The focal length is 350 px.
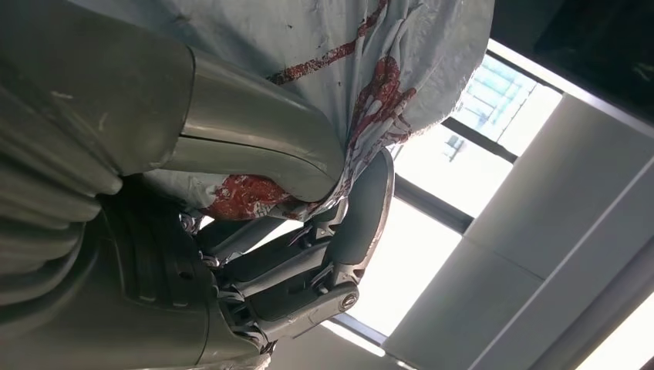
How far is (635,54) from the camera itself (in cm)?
27.7

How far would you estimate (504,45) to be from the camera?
0.298 meters

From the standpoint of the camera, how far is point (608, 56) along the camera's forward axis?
0.925 ft

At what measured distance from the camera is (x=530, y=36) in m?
0.291

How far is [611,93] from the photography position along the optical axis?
0.292m

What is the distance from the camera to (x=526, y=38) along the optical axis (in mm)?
292

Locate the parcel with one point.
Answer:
(332, 55)
